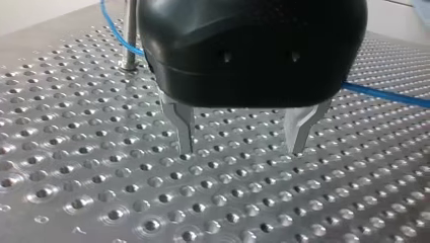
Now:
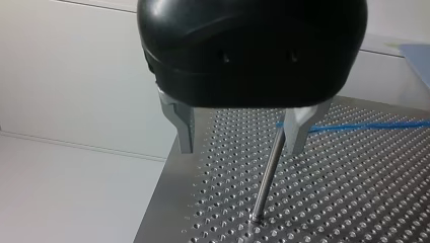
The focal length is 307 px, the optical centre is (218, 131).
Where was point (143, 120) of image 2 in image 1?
hidden
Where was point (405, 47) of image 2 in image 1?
out of view
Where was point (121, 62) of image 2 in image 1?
out of view
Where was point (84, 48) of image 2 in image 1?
out of view
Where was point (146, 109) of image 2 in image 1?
hidden
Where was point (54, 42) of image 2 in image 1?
out of view
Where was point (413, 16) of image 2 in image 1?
out of view
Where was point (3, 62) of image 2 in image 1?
out of view
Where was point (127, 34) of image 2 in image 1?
out of view
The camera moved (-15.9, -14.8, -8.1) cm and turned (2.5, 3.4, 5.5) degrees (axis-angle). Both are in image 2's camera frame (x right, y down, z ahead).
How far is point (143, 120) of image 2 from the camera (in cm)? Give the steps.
In image 1: hidden, so can't triangulate
Depth ~ 140.9 cm
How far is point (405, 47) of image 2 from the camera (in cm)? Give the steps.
In image 1: out of view, so can't triangulate
Depth ~ 118.2 cm
